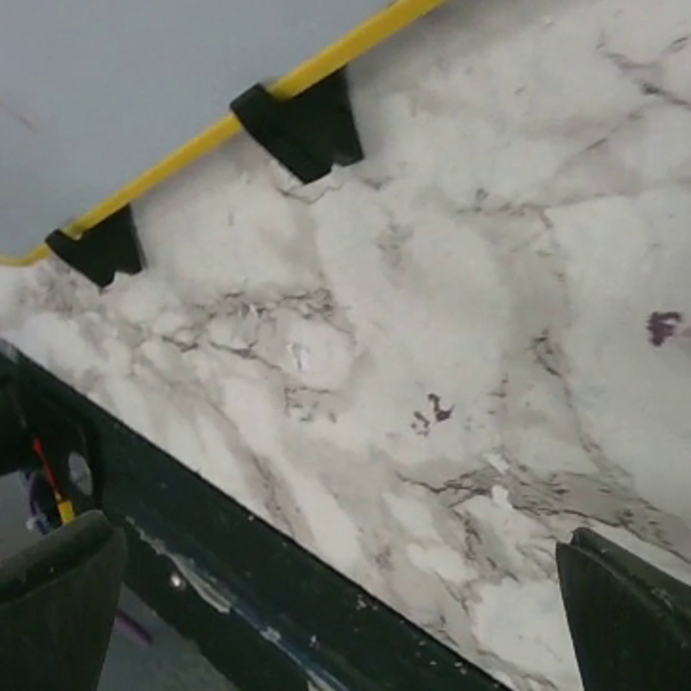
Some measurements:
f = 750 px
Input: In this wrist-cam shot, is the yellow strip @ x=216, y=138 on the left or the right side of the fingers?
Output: left
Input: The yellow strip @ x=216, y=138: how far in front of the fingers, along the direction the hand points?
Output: 14.4 cm
